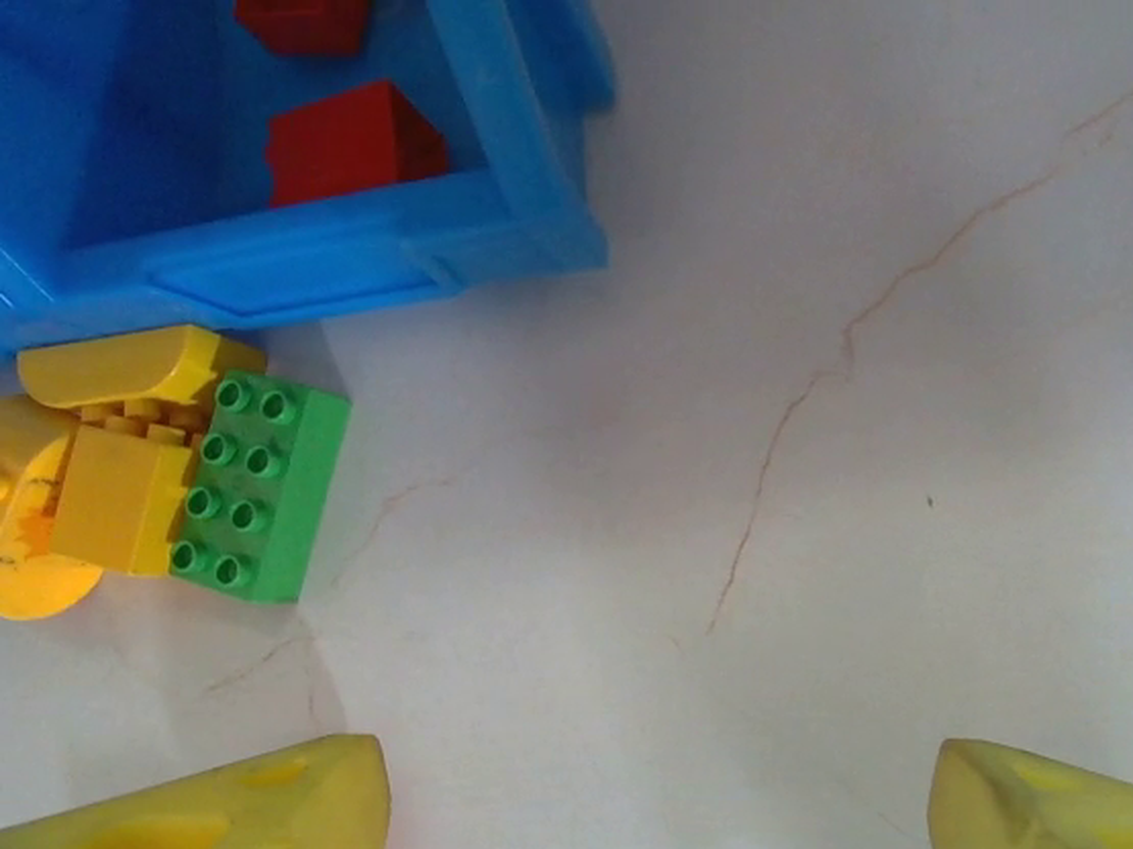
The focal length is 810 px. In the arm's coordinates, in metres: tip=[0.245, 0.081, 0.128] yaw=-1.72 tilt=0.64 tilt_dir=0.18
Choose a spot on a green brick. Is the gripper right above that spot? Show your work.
Green brick: at (256, 490)
Where the gripper would land: (766, 679)
Error right in the image ≈ -0.142 m
Error up in the image ≈ 0.050 m
Image right, in the arm's axes = (cos(yaw), sin(yaw)) = (cos(-1.72), sin(-1.72)) = (-0.149, -0.989)
Image up, in the arm's axes = (-sin(yaw), cos(yaw)) = (0.989, -0.149)
Move = error right × image right + error up × image up = -0.142 × (-0.149, -0.989) + 0.050 × (0.989, -0.149) = (0.071, 0.133) m
Goal = tip + move = (0.245, 0.081) + (0.071, 0.133) = (0.316, 0.214) m
Distance to move = √(0.071² + 0.133²) = 0.151 m
Lined up (within 0.02 m)? 0.151 ≥ 0.02, so no
